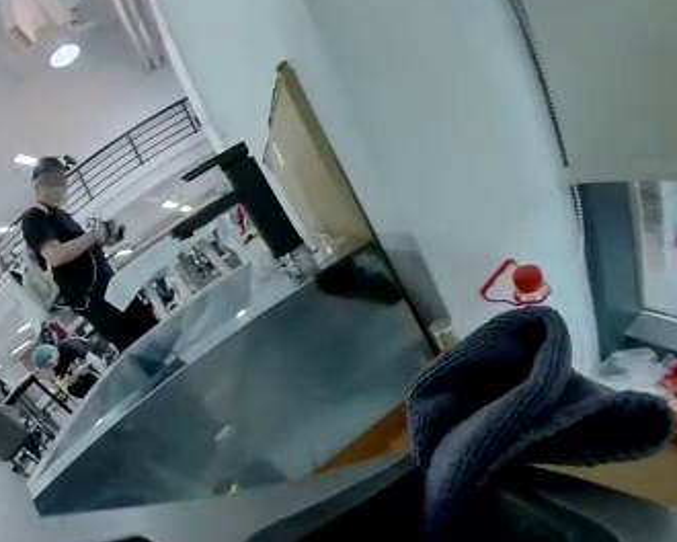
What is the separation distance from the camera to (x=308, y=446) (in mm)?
274

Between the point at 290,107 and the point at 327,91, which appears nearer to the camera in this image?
the point at 327,91

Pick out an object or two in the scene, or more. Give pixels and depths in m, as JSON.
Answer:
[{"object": "dark grey-blue cloth", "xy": [501, 407], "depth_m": 0.072}]

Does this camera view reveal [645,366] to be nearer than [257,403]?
No

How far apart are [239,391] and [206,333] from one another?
0.51m

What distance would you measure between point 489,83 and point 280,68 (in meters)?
0.22

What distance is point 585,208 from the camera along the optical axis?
0.32 metres

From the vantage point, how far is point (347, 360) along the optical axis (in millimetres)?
276

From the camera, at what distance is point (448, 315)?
0.994 feet

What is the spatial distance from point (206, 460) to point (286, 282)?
0.573 feet

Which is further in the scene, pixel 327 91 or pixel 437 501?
pixel 327 91

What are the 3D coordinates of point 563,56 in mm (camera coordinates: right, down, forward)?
(203, -230, 229)

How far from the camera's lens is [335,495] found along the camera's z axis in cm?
7.0

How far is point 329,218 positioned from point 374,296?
218mm

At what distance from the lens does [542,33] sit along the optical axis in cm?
23.5

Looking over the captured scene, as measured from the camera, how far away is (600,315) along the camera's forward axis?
0.36 m

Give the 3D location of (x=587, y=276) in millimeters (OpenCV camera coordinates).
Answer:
(356, -2, 353)

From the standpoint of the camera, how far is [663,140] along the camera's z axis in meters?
0.17
